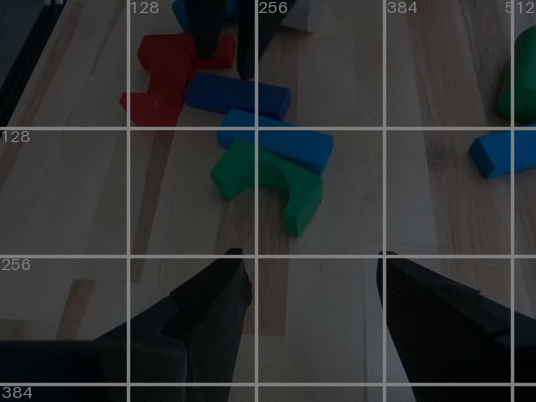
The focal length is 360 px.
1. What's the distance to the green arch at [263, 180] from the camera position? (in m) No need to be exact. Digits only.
0.23
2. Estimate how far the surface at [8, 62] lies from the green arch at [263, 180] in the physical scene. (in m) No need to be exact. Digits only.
1.89
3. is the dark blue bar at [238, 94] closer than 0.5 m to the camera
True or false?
True.
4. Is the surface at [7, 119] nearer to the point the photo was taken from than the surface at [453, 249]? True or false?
False.
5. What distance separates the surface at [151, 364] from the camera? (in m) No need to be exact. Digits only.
0.05
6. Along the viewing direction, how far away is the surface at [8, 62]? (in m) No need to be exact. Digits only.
1.62
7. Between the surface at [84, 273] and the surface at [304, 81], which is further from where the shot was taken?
surface at [304, 81]
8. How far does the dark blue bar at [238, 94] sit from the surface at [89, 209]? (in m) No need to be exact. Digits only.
0.13
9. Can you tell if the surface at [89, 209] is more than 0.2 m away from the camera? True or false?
True.
